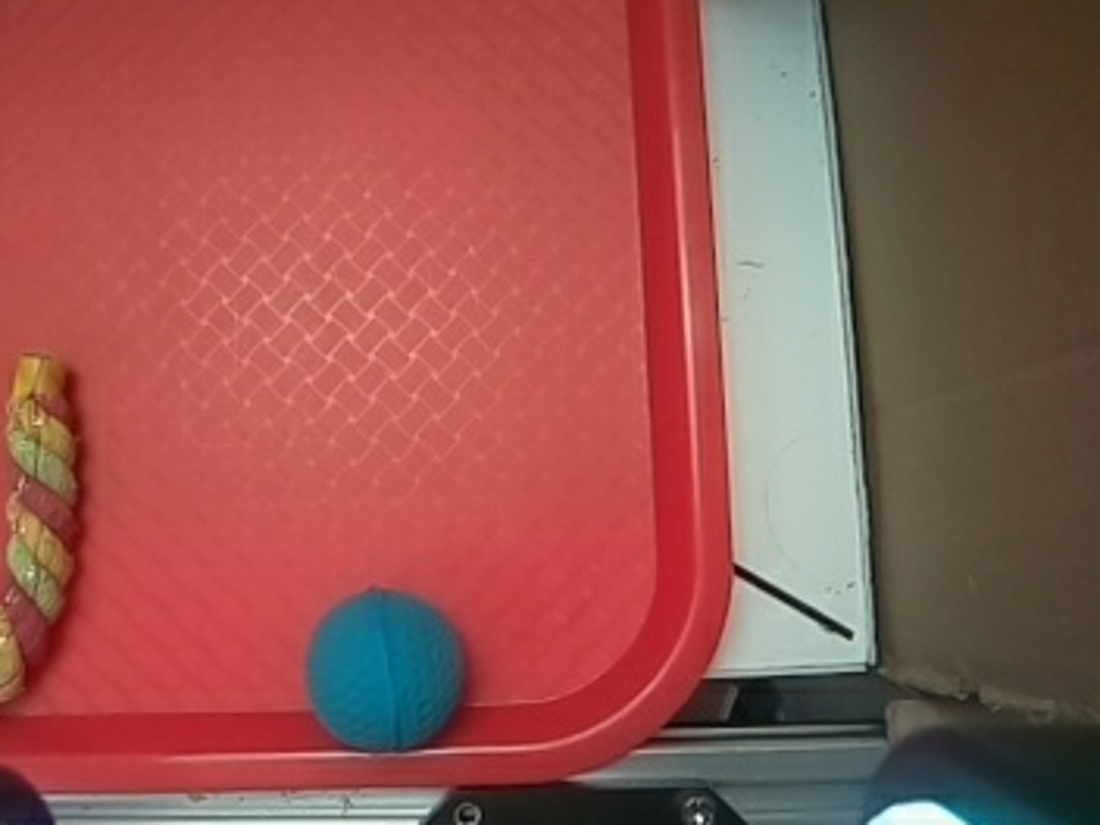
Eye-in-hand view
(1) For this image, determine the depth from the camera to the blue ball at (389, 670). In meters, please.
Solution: Approx. 0.265 meters.
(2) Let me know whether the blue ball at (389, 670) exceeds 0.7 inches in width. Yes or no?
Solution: Yes.
